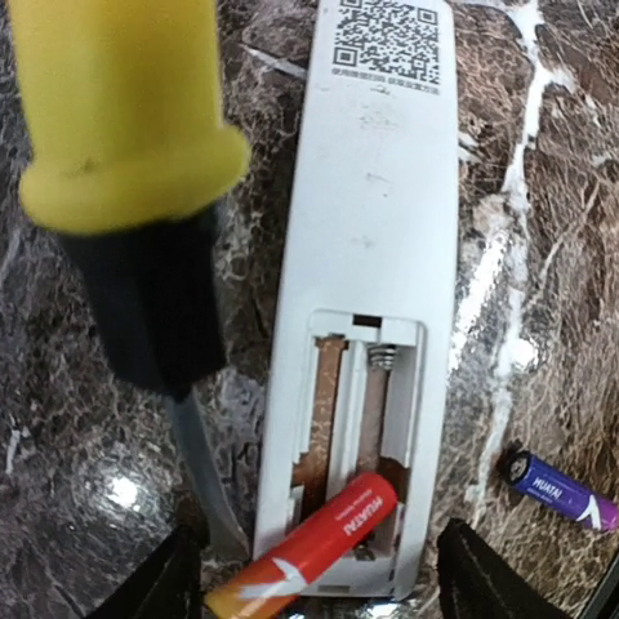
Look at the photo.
<question>Scanning the image column by column from left to right, which do you reach first, the white remote or the blue battery @ (560, 490)?</question>
<answer>the white remote</answer>
<question>Suppose someone nudged the blue battery @ (560, 490) closer to the gripper. In the camera's view, would it shift right or left?</question>
<answer>left</answer>
<question>Rejecting the object shown higher in the frame, which of the white remote or the blue battery @ (560, 490) would be chosen?</question>
<answer>the blue battery</answer>
